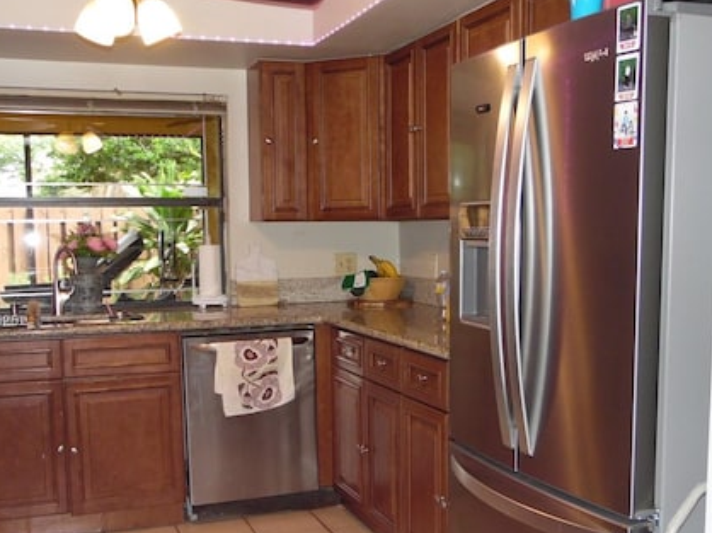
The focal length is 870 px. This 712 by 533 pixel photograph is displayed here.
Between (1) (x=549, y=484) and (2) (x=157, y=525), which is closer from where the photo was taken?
(1) (x=549, y=484)

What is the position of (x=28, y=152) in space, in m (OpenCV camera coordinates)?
(-1.60, -0.55, 4.28)

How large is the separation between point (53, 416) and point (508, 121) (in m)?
2.46

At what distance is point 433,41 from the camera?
3.72m

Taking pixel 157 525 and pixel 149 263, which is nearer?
pixel 157 525

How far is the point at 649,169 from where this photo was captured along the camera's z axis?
1.78 m

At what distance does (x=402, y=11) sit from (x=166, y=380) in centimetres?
184

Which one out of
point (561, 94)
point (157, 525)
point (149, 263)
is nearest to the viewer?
point (561, 94)

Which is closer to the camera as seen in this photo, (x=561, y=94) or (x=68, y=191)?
(x=561, y=94)

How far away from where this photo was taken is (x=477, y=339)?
91.7 inches

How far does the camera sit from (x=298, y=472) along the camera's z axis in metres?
3.99

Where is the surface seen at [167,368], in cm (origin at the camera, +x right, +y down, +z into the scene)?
(-83, 45, 381)

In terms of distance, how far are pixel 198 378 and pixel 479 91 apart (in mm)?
2037

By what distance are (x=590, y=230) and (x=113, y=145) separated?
122 inches

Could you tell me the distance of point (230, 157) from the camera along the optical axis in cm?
457

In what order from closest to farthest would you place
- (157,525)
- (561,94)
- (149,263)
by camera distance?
(561,94) < (157,525) < (149,263)

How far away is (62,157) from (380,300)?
173cm

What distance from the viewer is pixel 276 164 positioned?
4.31m

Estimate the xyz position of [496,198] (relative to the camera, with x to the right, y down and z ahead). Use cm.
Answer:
(34, -16, 213)

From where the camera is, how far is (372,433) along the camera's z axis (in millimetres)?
3562

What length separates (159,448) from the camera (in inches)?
150

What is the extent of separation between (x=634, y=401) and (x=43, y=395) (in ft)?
8.73

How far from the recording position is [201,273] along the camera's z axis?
4447mm
